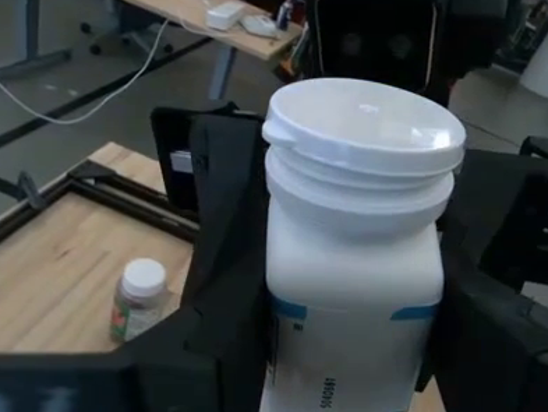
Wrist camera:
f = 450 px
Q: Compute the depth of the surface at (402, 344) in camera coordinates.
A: The surface at (402, 344) sits about 0.090 m away.
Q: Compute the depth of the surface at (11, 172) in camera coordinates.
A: The surface at (11, 172) sits about 2.117 m away.
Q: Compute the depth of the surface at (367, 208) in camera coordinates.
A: The surface at (367, 208) sits about 0.082 m away.
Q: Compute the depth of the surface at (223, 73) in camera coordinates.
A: The surface at (223, 73) sits about 2.482 m away.
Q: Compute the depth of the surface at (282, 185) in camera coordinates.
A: The surface at (282, 185) sits about 0.087 m away.
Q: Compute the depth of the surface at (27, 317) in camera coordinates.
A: The surface at (27, 317) sits about 0.614 m away.
